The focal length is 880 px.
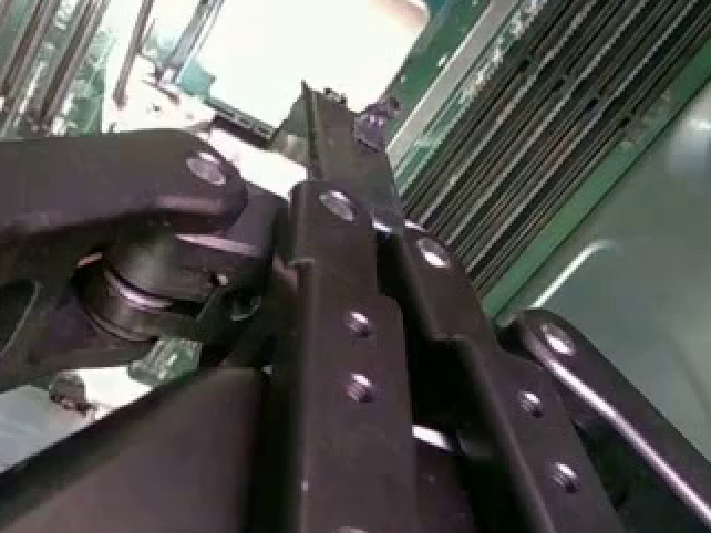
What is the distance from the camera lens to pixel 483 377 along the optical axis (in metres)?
0.099

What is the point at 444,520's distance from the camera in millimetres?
87

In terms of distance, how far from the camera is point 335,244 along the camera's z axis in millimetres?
108

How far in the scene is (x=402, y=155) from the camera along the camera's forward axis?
0.732 ft

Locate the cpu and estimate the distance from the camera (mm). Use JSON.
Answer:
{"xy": [317, 12], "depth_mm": 191}

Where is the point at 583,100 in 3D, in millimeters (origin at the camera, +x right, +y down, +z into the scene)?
(54, -40, 215)

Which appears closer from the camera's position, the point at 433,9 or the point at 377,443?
the point at 377,443

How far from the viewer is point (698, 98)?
8.72 inches

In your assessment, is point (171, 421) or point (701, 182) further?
point (701, 182)

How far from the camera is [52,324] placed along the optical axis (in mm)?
104

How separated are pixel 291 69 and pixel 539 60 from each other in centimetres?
5.8

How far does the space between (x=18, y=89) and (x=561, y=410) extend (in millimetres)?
155

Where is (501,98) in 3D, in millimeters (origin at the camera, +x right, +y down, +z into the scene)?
(35, -41, 213)

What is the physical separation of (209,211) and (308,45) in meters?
0.101

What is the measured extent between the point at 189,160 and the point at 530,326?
51mm

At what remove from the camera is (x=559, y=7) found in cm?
20.1

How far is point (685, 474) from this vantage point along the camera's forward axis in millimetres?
109
